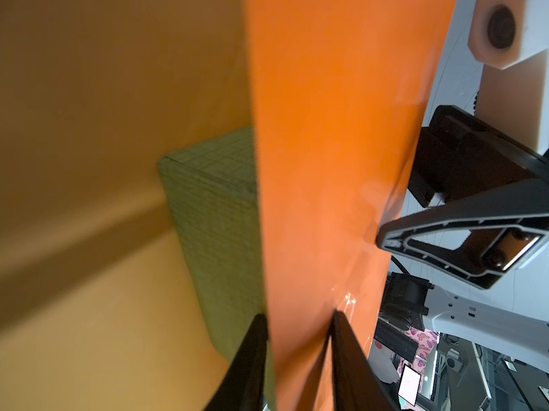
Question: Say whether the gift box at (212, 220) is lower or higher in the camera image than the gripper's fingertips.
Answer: In the camera image, the gift box at (212, 220) appears higher than the gripper's fingertips.

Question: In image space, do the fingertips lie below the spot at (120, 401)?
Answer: No.

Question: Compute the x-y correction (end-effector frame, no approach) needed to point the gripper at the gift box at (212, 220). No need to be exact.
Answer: Move the gripper 3 centimetres left and 4 centimetres up.

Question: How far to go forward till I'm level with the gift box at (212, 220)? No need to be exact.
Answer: 1 centimetre along the approach axis.

